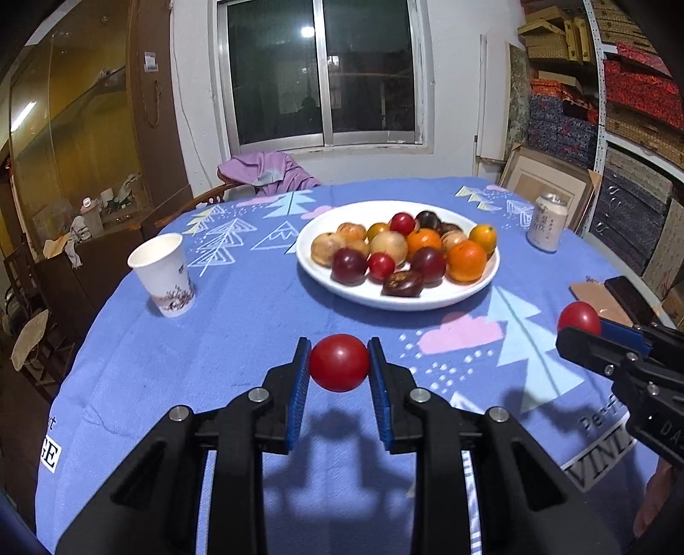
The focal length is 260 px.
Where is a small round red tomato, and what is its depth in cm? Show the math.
Pixel: (381, 264)
Endpoints: (369, 274), (391, 256)
Size in pixels = sqrt((391 - 369)^2 + (274 - 256)^2) = 28 px
Physical size ≈ 3.0 cm
Depth = focal length * physical size / size in pixels = 260 * 3.0 / 28 = 27.9 cm
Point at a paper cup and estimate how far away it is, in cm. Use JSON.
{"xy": [157, 261], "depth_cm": 22.4}
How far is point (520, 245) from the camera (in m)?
0.359
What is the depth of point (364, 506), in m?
0.119
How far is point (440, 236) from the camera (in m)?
0.317
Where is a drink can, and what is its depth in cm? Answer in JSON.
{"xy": [549, 216], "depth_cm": 30.6}
